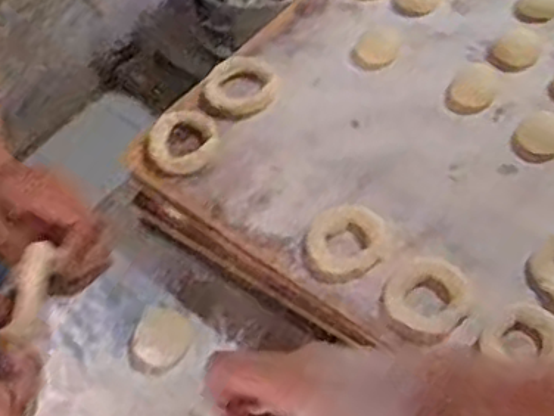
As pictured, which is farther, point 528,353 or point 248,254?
point 248,254

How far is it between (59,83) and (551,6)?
5.096ft

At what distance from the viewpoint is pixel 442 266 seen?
65.7 cm

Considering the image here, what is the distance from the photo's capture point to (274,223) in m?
0.711

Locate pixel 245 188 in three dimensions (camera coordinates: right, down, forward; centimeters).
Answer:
(-2.7, -1.7, 73.4)

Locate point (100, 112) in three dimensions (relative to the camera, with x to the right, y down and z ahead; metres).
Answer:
(-0.463, -0.251, 2.238)

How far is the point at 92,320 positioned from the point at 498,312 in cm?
34.3

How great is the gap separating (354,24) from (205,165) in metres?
0.228

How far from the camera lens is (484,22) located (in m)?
0.819

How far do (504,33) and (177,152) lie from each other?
1.111 ft

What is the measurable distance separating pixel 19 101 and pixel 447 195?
58.83 inches

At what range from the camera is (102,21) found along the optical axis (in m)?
2.097

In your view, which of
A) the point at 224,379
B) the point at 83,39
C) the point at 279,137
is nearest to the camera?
the point at 224,379

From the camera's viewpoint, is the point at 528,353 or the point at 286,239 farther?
the point at 286,239

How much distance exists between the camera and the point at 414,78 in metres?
0.786

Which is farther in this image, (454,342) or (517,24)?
(517,24)

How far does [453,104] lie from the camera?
30.03 inches

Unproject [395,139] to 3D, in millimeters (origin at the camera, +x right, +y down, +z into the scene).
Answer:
(105, -61, 742)

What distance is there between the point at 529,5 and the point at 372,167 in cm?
25.6

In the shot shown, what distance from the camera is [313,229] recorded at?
2.307 feet

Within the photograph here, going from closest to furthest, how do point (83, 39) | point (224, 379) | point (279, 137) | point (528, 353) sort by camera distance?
point (224, 379), point (528, 353), point (279, 137), point (83, 39)

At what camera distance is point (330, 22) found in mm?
850

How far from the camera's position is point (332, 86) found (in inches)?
31.43
